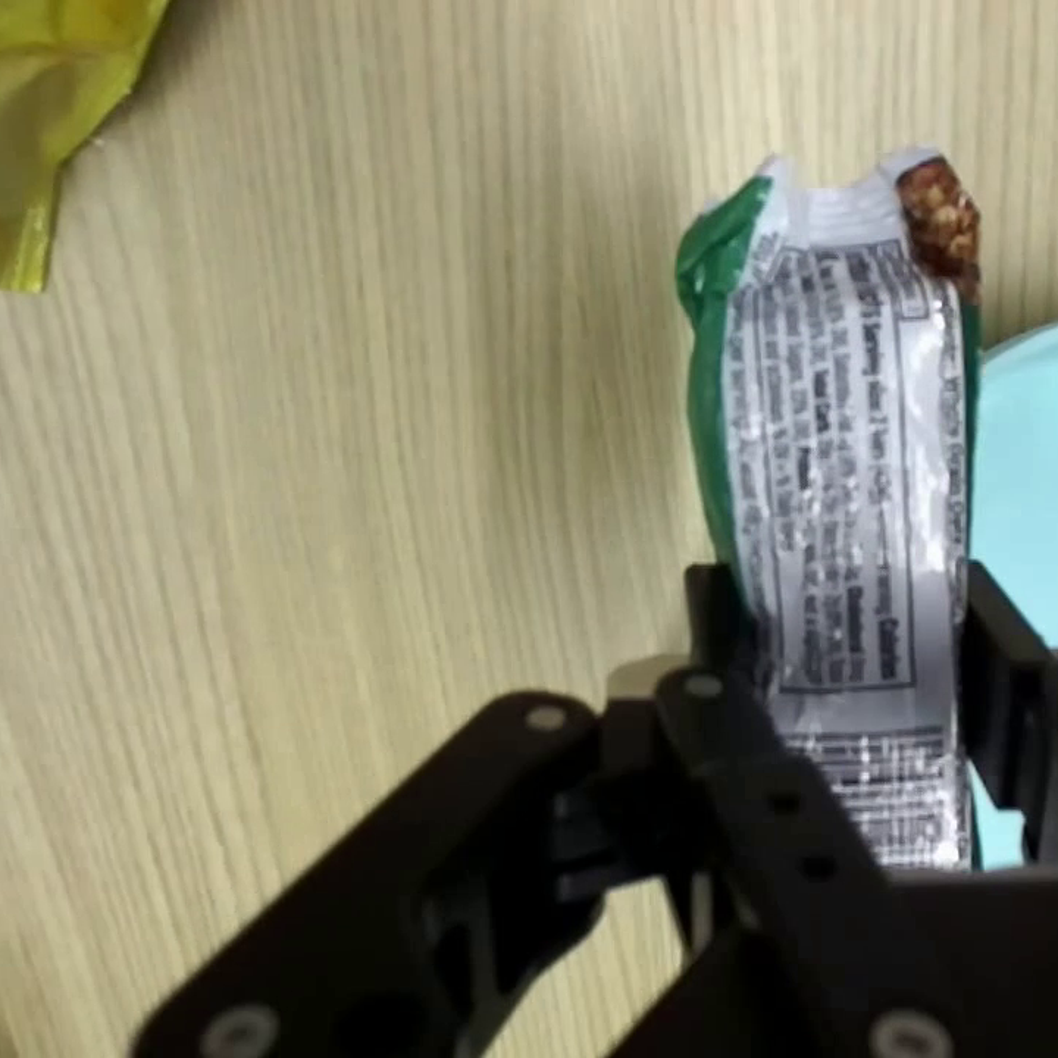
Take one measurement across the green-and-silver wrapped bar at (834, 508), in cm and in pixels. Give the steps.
Actual size ~ 3.5 cm
Edge pixels: (706, 508), (970, 508)
Size in pixels = 970 - 706 = 264 px
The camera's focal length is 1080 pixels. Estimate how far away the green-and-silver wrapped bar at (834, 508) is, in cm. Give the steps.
Depth = focal length * actual size / size in pixels = 1080 * 3.5 / 264 = 14.3 cm
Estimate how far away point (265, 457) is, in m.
0.24
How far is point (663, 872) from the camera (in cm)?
12.4
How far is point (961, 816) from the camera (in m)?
0.15
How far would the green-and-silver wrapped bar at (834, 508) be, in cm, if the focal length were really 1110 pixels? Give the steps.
Depth = focal length * actual size / size in pixels = 1110 * 3.5 / 264 = 14.7 cm
